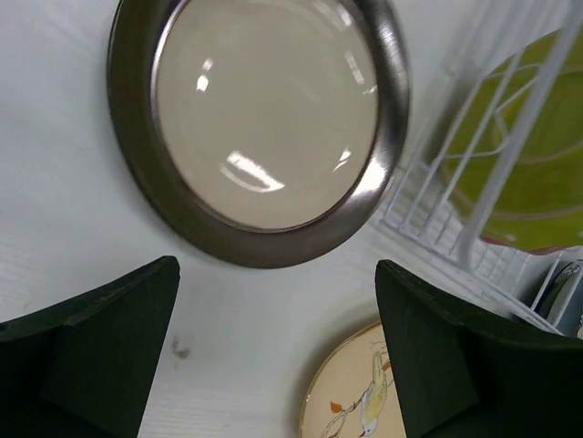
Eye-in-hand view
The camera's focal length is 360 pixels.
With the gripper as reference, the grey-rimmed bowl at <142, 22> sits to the left.
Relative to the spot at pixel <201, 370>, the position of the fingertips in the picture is higher.
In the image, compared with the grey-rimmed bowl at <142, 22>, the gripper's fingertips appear lower.
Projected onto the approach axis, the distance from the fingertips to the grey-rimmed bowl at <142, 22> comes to 13.3 centimeters.
